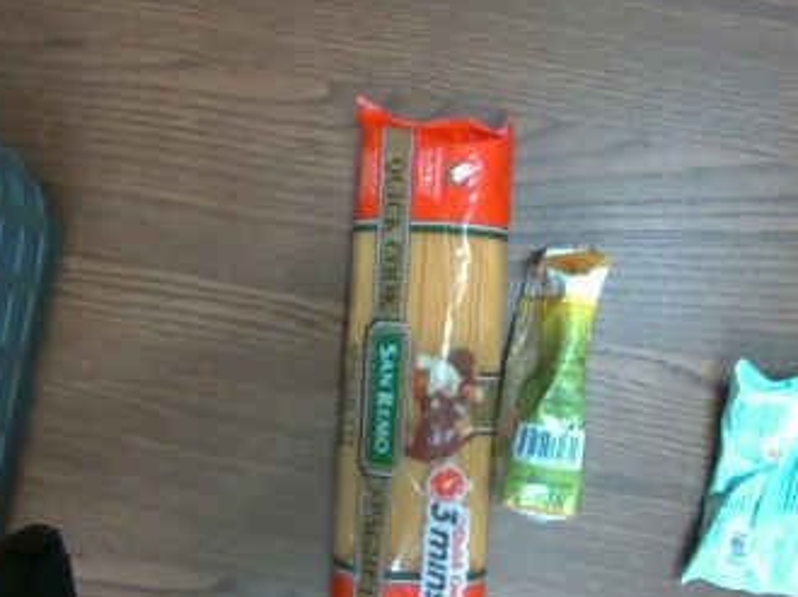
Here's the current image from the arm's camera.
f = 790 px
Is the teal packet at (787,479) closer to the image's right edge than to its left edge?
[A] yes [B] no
[A] yes
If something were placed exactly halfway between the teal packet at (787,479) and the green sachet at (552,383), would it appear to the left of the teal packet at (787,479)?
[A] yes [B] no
[A] yes
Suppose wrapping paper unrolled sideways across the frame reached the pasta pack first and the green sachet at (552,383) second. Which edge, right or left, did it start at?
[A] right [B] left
[B] left
